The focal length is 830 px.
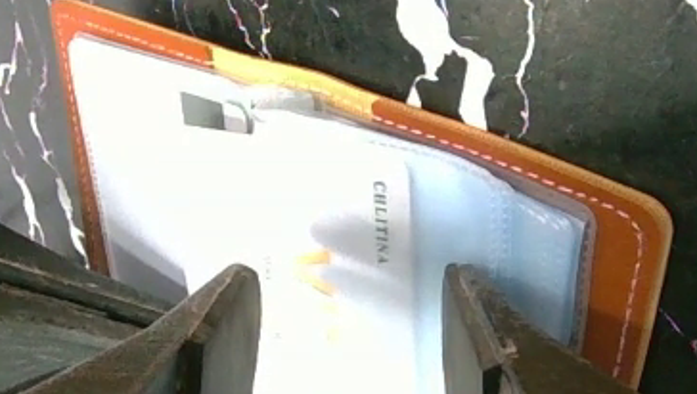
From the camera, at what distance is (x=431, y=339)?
0.518 feet

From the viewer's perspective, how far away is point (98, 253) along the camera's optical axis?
0.831ft

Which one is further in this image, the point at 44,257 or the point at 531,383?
the point at 44,257

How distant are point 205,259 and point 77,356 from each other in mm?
36

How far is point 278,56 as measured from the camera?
0.567 ft

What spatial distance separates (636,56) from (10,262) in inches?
5.71

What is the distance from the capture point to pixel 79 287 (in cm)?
19.3

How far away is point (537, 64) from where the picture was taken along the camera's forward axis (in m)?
0.13

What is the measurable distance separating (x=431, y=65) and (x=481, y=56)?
11 mm

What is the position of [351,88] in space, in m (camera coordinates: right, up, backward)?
(0.001, 0.021, -0.158)

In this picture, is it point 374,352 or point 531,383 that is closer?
point 531,383

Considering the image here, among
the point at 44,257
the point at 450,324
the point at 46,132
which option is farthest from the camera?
the point at 46,132

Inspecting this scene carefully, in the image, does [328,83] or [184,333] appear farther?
[328,83]

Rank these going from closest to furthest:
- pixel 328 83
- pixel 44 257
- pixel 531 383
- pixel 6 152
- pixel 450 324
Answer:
pixel 531 383, pixel 450 324, pixel 328 83, pixel 44 257, pixel 6 152

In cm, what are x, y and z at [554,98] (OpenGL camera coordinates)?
(3.2, 1.5, -12.8)

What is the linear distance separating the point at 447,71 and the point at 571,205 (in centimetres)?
3.1

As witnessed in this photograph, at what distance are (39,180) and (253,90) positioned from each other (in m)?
0.15

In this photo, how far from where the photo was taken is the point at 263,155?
17.0 centimetres

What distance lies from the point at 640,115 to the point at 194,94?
9.7 centimetres

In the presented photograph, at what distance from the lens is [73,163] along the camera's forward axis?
0.26m

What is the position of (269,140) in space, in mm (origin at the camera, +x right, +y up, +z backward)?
(-16, 11, -167)

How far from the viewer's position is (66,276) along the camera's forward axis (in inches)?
7.67

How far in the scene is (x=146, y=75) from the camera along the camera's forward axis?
189 mm
